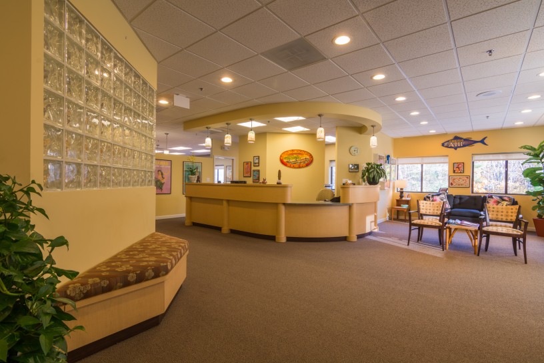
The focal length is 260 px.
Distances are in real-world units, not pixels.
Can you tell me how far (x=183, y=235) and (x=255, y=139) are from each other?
4.05 meters

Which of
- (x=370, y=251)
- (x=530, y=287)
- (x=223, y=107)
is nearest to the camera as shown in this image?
(x=530, y=287)

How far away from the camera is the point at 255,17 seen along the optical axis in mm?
2750

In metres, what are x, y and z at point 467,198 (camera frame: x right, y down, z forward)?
(5.93, 0.51, 7.95)

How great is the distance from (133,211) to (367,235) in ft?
17.0

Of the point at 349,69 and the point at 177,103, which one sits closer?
the point at 349,69

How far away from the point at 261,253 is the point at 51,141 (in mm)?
3530

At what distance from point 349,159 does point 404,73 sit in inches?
146

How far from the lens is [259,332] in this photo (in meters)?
2.24

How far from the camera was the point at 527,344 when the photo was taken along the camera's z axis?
2.14m

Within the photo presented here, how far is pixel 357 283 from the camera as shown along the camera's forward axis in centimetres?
332

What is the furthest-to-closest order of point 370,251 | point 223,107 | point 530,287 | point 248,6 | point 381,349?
point 223,107 > point 370,251 > point 530,287 > point 248,6 > point 381,349

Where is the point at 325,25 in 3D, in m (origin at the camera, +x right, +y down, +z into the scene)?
(0.59, -1.70, 2.87)

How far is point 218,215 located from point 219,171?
10448 mm

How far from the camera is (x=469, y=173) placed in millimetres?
8500

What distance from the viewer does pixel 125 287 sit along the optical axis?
2.04 metres

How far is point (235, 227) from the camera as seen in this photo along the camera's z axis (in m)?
6.31

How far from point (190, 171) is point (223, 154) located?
1649 millimetres

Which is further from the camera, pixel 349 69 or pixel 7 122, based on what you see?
pixel 349 69

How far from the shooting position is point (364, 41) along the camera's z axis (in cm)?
317

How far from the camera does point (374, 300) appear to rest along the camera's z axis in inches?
113

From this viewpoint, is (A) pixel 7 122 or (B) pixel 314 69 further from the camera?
(B) pixel 314 69

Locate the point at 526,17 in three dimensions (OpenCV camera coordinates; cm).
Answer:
(256, -165, 264)
